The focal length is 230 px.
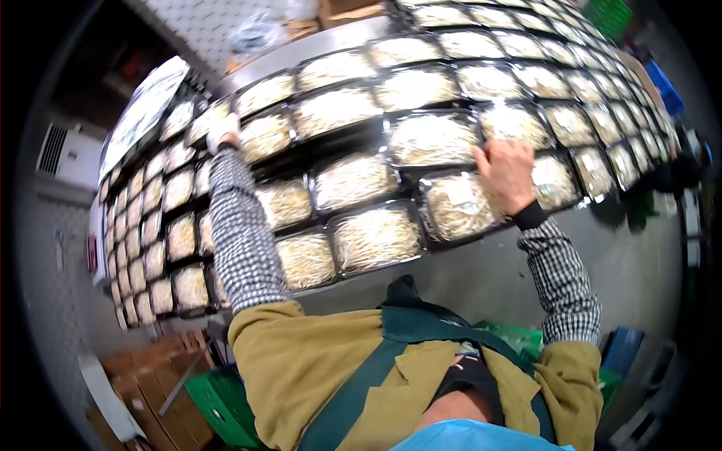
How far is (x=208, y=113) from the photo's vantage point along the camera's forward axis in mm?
462

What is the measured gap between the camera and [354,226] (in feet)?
1.49

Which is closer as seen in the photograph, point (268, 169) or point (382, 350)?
point (382, 350)

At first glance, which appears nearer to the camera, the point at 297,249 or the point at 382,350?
the point at 382,350

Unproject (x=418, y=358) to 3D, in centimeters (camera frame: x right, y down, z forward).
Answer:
(4.7, 13.7, 21.4)

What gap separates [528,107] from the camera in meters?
0.39

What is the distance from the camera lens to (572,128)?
0.35 meters

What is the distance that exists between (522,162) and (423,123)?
195 millimetres

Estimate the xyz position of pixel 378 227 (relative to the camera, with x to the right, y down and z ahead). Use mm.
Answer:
(9, -2, 443)

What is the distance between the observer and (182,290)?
47.5cm

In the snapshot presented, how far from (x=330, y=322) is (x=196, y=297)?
0.47m

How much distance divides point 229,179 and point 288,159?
0.20 meters

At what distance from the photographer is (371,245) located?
0.44 metres

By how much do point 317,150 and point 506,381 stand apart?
1.710 feet

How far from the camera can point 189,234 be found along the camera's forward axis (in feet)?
1.60

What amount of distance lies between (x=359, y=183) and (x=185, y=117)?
599 millimetres

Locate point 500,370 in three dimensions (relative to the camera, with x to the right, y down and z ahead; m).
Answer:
(0.140, 0.155, 0.192)

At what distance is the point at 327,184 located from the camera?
0.46 metres

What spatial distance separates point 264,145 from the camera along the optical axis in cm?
41.6

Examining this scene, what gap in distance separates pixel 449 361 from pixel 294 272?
34.5cm
